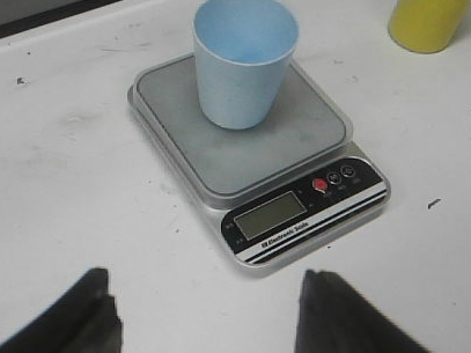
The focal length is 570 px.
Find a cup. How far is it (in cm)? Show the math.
Position in the image: (244, 30)
Edges: (196, 60), (289, 60)
Span in pixels = 289 - 196 = 93 px
Real span ≈ 6.4 cm
Distance from the camera = focal length × real span / span in pixels = 570 × 6.4 / 93 = 39.2 cm
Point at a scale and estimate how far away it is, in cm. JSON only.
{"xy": [280, 186], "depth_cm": 43.7}
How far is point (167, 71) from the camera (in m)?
0.478
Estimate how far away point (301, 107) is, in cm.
46.8
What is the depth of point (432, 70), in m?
0.560
